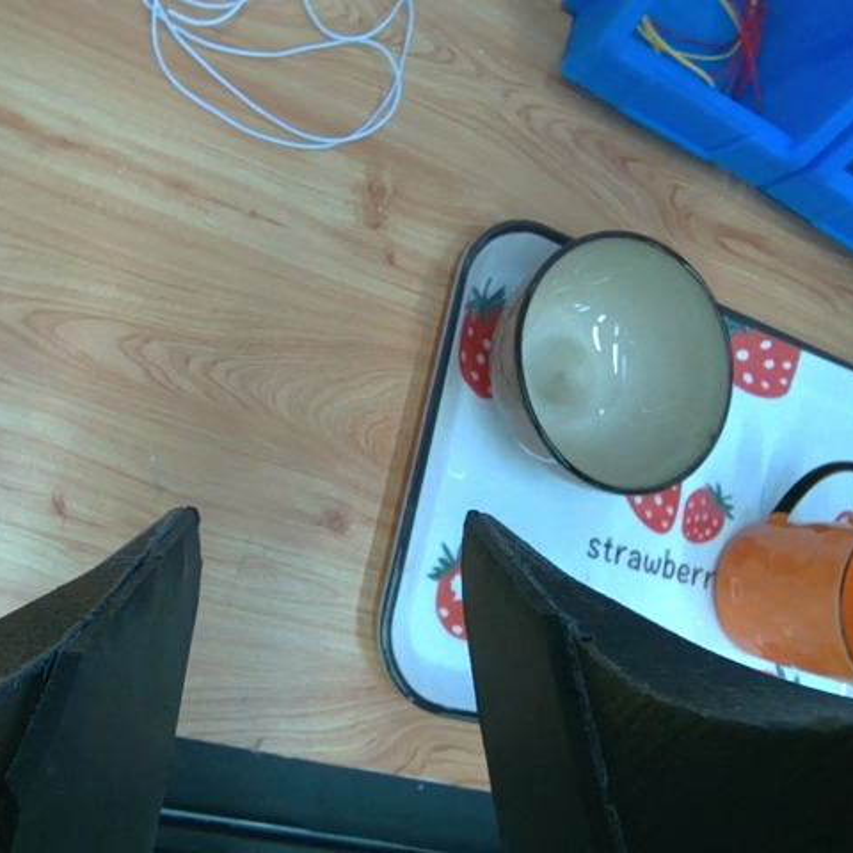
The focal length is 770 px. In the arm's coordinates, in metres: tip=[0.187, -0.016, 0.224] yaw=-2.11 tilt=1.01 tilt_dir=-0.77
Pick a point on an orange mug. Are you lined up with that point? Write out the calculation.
Orange mug: pixel (830, 590)
Spot straight below the gripper: (168, 511)
Offset right in the image: about 0.324 m
Offset up in the image: about -0.037 m
Image right, in the arm's axes = (cos(yaw), sin(yaw)) = (cos(-2.11), sin(-2.11)) = (-0.513, -0.858)
Image up, in the arm's axes = (-sin(yaw), cos(yaw)) = (0.858, -0.513)
Move = offset right * image right + offset up * image up = 0.324 * (-0.513, -0.858) + (-0.037) * (0.858, -0.513) = (-0.198, -0.259) m
New position = tip + move = (0.187, -0.016) + (-0.198, -0.259) = (-0.011, -0.275) m
Length of the move = sqrt((-0.198)^2 + (-0.259)^2) = 0.326 m
Lined up (within 0.02 m)? 0.326 >= 0.02, so no
